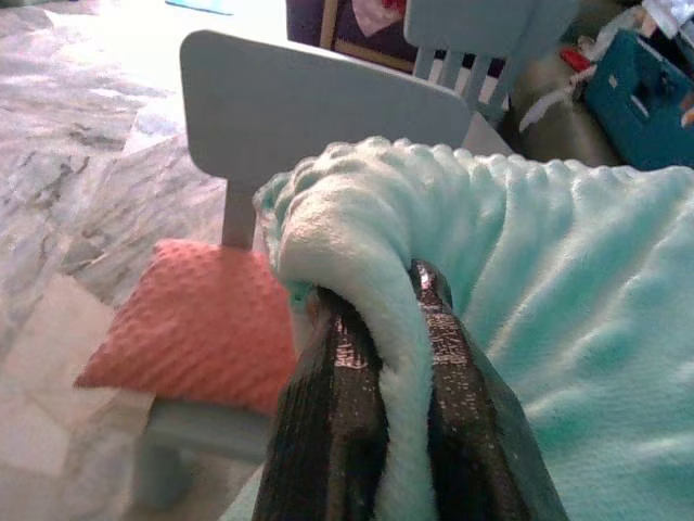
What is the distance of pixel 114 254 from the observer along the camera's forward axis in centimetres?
109.3

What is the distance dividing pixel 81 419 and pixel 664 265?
97.8 centimetres

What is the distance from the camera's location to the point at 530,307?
0.11m

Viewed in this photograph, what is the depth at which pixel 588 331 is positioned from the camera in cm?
10.3

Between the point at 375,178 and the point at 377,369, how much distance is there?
59mm

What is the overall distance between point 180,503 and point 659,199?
2.882 ft

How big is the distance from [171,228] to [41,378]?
0.47 metres

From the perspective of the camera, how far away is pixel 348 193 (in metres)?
0.09

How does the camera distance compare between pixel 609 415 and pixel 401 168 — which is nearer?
pixel 609 415

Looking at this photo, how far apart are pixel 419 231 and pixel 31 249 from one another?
123.0 centimetres

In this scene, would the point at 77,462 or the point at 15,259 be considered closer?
the point at 77,462

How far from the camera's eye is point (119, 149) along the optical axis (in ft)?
4.53

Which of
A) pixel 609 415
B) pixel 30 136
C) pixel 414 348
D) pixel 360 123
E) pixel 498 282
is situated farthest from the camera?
pixel 30 136

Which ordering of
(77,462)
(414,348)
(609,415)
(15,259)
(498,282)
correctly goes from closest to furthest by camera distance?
(414,348) < (609,415) < (498,282) < (77,462) < (15,259)

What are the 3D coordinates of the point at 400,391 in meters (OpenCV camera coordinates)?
(0.007, 0.017, 0.060)

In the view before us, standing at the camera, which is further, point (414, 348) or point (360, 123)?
point (360, 123)

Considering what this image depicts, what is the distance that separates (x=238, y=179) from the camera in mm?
610

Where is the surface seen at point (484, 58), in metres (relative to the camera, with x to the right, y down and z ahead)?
(0.384, -0.591, 1.263)

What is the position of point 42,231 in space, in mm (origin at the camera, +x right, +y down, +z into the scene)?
(-766, -81, 1097)

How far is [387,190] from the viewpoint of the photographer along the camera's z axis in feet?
0.35

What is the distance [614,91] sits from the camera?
3.331 feet

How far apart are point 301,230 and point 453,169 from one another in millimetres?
74

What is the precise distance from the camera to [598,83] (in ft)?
3.61
